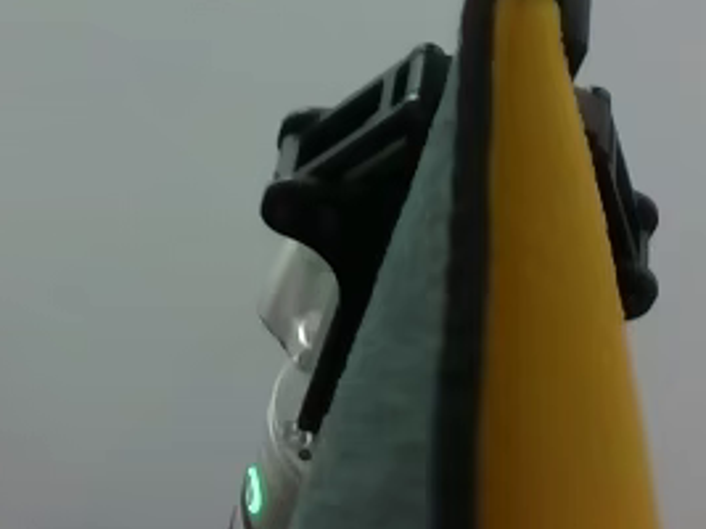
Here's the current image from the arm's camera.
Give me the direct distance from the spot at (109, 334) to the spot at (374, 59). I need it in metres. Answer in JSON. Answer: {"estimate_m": 0.183}
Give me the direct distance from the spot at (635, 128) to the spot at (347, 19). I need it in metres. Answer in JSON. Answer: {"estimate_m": 0.148}
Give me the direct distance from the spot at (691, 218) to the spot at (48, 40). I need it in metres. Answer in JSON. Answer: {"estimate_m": 0.320}
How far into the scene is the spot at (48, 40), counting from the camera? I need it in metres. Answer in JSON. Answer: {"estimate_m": 0.759}
